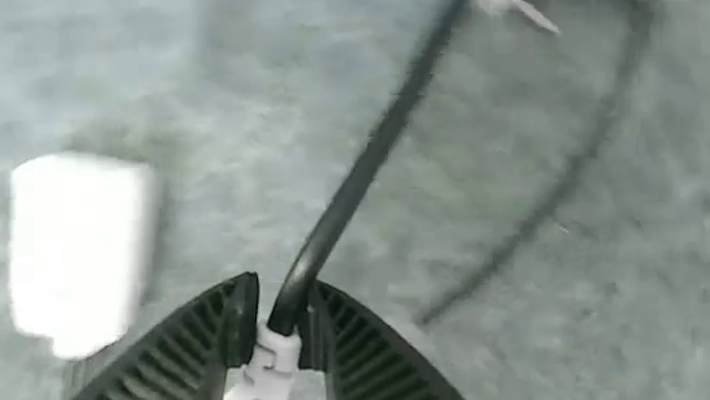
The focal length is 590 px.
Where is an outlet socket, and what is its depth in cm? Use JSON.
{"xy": [81, 250], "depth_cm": 15.3}
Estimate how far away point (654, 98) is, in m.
0.17
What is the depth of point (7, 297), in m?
0.18
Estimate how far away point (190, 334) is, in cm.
10.5
